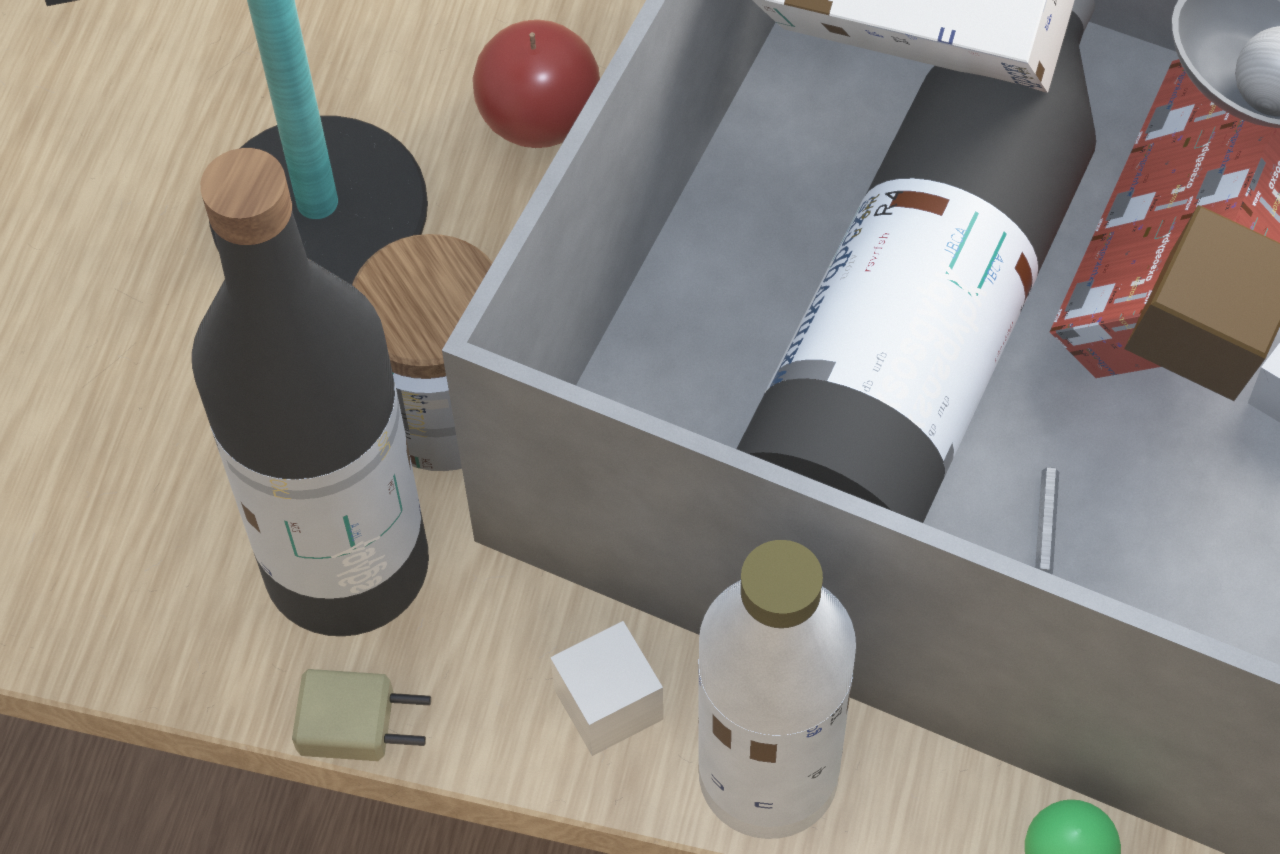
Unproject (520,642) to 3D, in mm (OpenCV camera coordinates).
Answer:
(-53, 96, 1136)

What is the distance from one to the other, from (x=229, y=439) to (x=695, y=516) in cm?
19.0

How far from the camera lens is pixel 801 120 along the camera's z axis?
4.163ft

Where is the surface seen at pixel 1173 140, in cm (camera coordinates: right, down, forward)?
(25.3, -13.6, 120.5)

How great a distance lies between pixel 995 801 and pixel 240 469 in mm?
353

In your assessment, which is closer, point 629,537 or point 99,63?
point 629,537

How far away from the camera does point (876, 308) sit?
1.11 m

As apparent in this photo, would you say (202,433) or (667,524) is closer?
(667,524)

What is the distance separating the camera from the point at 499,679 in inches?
44.39

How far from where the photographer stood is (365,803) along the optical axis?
193.9cm

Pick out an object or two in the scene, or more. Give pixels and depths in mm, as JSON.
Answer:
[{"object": "block", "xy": [607, 688], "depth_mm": 1086}]

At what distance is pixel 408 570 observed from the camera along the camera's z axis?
3.681ft

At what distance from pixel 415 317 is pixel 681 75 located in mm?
174

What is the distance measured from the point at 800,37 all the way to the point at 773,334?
177 millimetres

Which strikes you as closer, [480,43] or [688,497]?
[688,497]

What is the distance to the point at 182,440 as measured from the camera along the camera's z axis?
3.904 feet

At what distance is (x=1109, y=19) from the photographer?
1.29 meters

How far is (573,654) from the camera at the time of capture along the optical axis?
3.589 feet
